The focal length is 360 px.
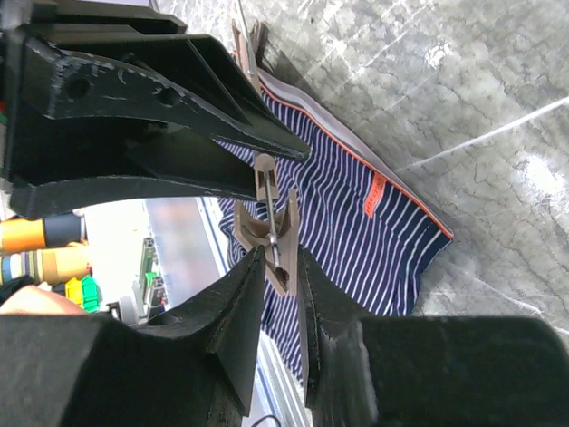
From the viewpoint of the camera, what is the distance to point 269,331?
1.272 ft

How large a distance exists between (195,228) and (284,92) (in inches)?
13.75

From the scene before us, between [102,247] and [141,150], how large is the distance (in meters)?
2.341

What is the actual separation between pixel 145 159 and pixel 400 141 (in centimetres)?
14.4

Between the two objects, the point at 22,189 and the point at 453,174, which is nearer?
the point at 22,189

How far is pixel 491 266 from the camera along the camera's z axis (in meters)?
0.173

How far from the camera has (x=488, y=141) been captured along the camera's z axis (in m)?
0.167

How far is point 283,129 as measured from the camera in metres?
0.189

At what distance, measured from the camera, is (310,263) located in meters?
0.121

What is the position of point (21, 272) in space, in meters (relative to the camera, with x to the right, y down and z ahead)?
(-1.598, 0.357, 2.176)

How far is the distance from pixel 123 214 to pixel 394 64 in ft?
5.454

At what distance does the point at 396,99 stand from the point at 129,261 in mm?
1574

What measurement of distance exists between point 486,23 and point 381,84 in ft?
0.224

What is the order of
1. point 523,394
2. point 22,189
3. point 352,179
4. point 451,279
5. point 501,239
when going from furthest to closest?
1. point 352,179
2. point 451,279
3. point 501,239
4. point 22,189
5. point 523,394

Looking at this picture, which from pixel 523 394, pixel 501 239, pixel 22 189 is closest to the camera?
pixel 523 394

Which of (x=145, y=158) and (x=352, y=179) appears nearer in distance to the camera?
(x=145, y=158)

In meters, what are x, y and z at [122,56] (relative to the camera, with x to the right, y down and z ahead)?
(-0.060, -0.058, 0.133)

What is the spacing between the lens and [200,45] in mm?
174

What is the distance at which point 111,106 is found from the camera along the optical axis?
12.8cm

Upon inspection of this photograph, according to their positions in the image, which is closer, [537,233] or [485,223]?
[537,233]

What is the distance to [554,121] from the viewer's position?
0.143m

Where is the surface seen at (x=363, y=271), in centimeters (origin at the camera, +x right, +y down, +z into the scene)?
(5.6, 4.1, 25.1)

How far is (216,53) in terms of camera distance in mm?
182
